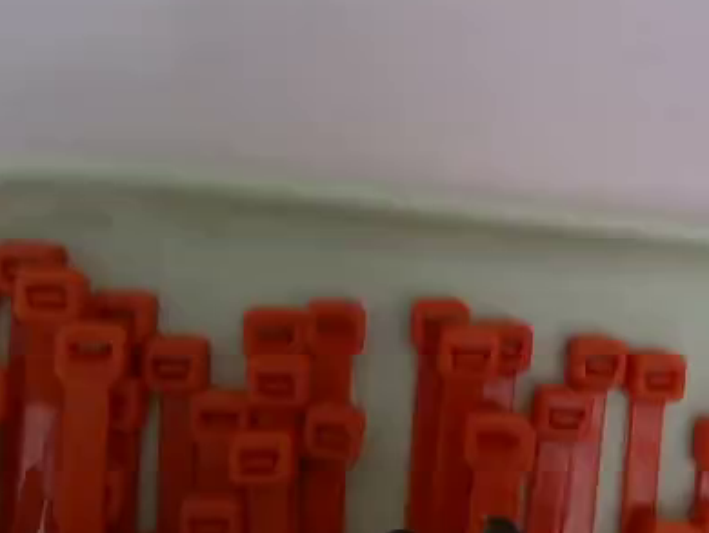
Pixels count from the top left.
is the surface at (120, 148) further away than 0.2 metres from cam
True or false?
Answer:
False
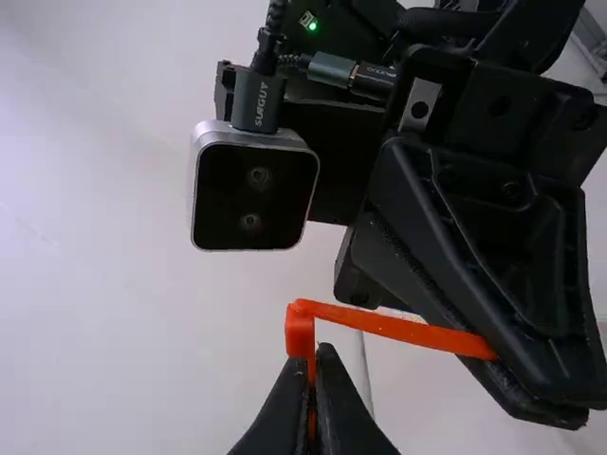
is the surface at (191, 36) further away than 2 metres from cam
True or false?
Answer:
False
